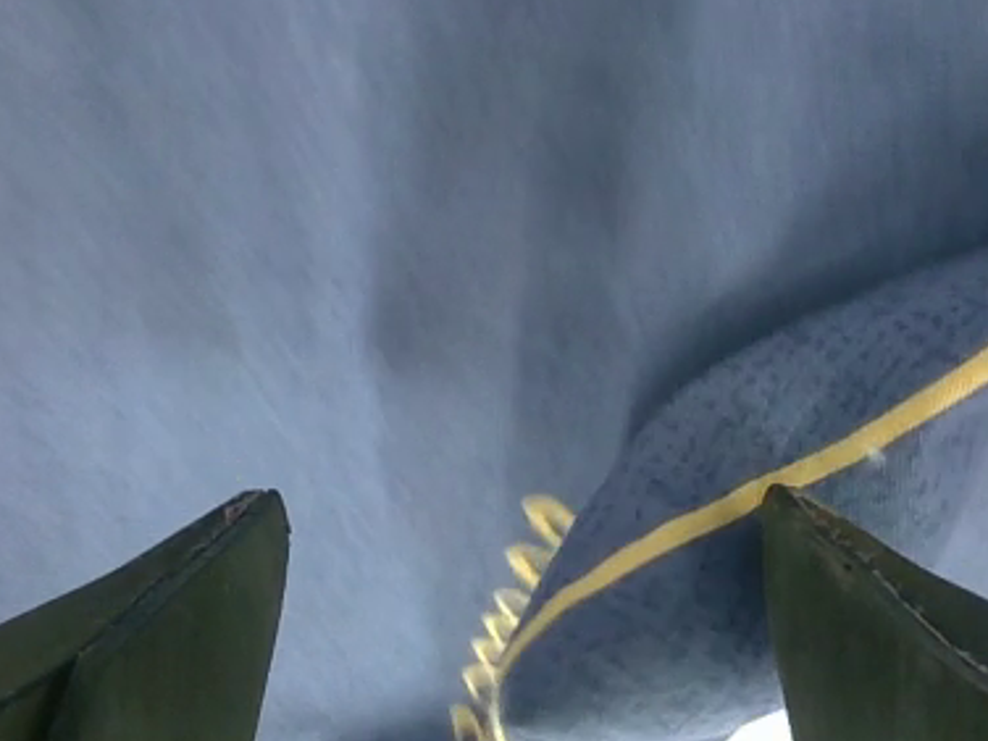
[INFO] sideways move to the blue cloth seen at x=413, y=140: 15 millimeters to the left
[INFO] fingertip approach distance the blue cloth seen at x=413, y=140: 36 millimeters
